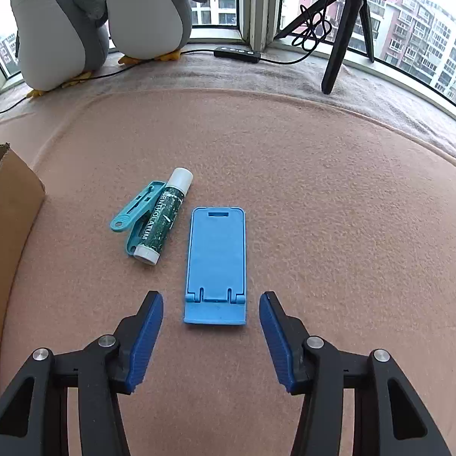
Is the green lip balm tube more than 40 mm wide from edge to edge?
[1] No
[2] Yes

1

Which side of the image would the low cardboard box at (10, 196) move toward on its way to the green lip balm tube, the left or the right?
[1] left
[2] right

2

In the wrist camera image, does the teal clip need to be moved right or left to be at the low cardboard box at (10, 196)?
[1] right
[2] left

2

